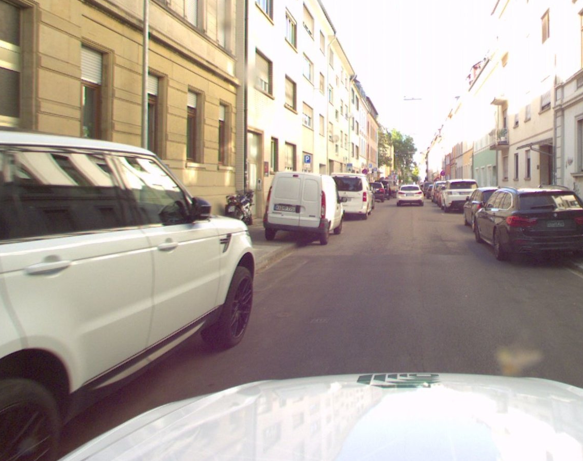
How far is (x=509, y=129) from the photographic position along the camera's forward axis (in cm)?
2760

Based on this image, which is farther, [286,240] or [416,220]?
[416,220]

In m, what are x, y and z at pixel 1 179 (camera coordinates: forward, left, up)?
(2.48, 1.23, 0.24)

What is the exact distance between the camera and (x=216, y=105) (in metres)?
16.1

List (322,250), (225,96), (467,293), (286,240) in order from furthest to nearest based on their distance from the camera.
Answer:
(225,96), (286,240), (322,250), (467,293)

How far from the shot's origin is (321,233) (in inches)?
514

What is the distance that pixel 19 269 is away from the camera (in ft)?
8.02

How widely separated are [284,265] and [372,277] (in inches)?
91.9

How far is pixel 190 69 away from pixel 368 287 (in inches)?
371

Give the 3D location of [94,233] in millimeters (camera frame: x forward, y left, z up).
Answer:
(2982, 1023, -1)

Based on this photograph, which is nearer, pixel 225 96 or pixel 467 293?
pixel 467 293

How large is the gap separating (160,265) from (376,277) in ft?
16.9

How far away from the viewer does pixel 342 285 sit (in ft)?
25.2

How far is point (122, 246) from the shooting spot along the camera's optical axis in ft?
10.3

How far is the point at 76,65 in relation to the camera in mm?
9103

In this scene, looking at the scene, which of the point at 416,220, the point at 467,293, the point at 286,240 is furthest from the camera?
the point at 416,220

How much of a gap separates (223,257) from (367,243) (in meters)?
8.46

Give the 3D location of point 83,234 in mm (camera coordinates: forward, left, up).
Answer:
(2859, 1033, -11)

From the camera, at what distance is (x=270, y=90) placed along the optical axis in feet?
69.8

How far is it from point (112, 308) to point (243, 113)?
609 inches

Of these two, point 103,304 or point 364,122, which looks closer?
point 103,304

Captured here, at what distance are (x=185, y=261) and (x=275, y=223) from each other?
8.91 m

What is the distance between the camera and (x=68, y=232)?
2713 mm
